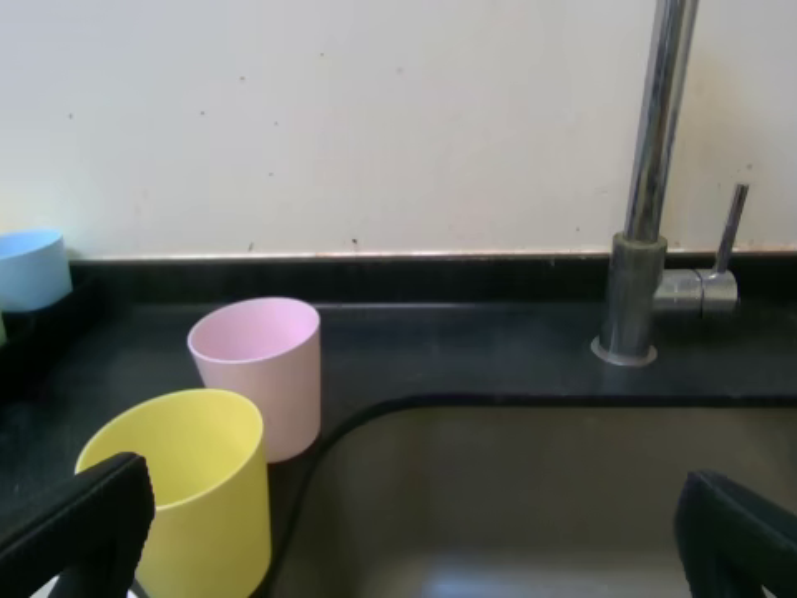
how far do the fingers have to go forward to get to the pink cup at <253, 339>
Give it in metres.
Around 0.220 metres forward.
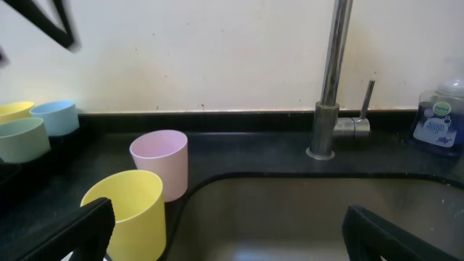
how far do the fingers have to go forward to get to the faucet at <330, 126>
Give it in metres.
Around 0.273 metres forward.
